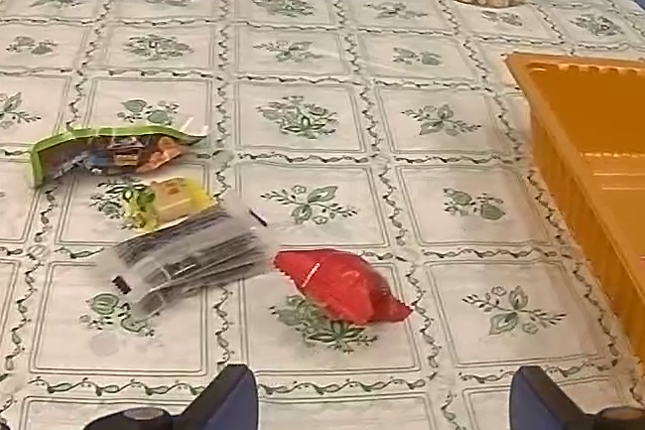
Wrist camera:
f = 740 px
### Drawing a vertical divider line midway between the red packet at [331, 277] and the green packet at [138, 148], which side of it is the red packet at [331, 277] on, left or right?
Right

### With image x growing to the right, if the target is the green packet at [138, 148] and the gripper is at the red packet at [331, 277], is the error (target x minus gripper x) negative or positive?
Negative

